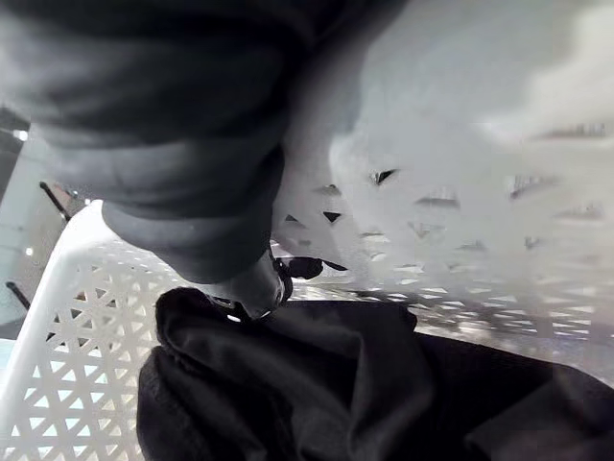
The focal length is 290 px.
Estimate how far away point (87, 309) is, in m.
0.19
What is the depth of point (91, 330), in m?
0.20
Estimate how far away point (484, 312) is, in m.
0.12
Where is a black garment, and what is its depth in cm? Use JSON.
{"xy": [455, 410], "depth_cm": 11.9}
